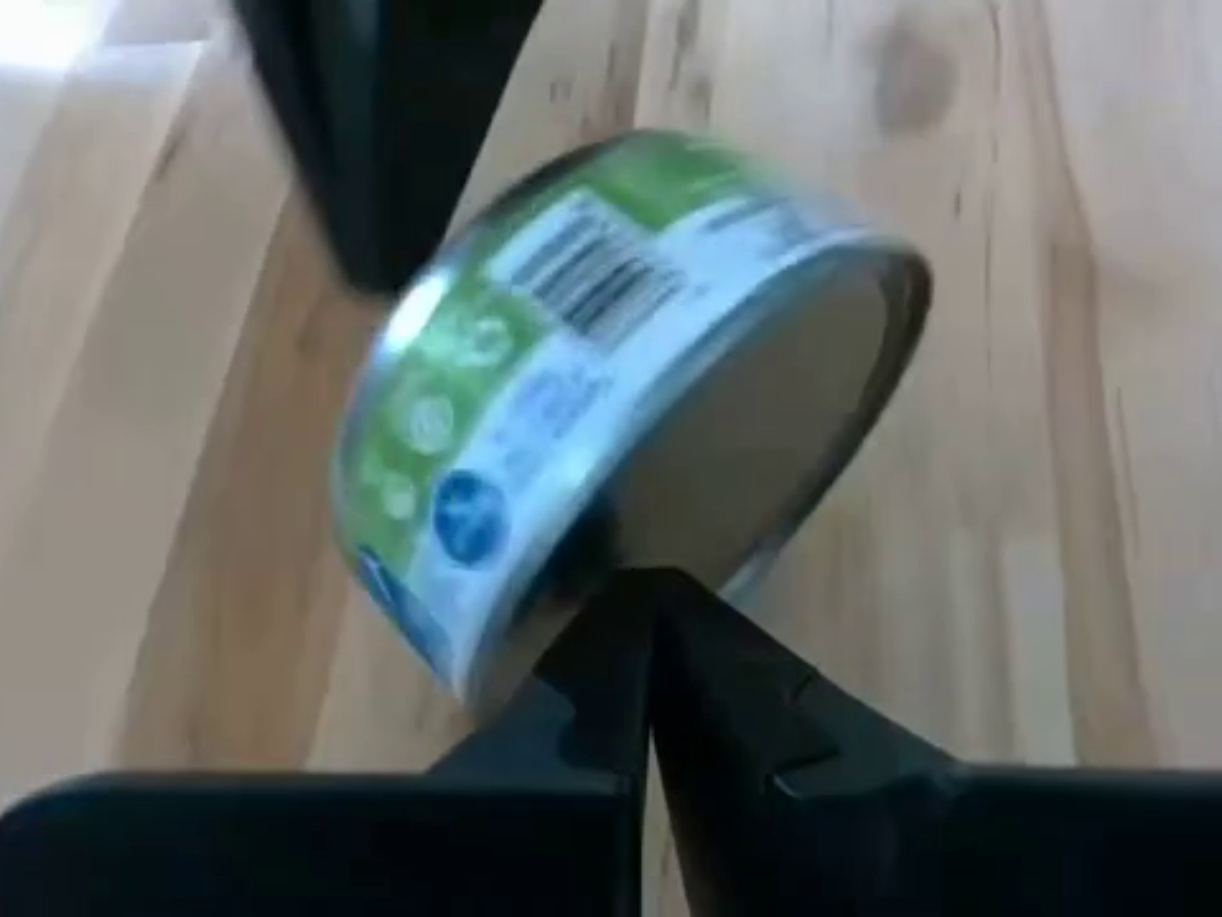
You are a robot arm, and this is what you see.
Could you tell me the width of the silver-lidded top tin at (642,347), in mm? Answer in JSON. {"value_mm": 67}
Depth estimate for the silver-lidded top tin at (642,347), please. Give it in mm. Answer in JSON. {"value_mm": 83}
